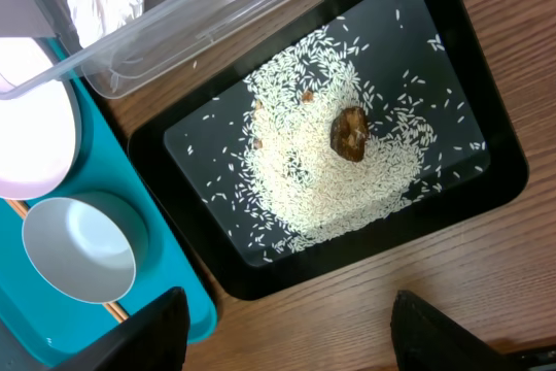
To line the gripper up with the black tray at column 484, row 187, it needs to move 158 millimeters right.
